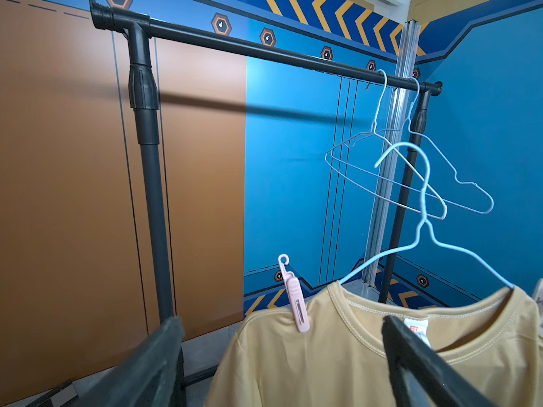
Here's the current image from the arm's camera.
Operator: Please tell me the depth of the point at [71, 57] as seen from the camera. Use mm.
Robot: 437 mm
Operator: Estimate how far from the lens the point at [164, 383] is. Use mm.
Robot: 84 mm
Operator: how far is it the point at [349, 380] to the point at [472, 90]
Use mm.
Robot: 808 mm
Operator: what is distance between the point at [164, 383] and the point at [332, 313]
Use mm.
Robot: 195 mm
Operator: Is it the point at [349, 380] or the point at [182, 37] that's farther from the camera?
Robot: The point at [182, 37]
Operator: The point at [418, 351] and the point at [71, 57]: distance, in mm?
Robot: 627 mm
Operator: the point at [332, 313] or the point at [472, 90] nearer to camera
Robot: The point at [332, 313]
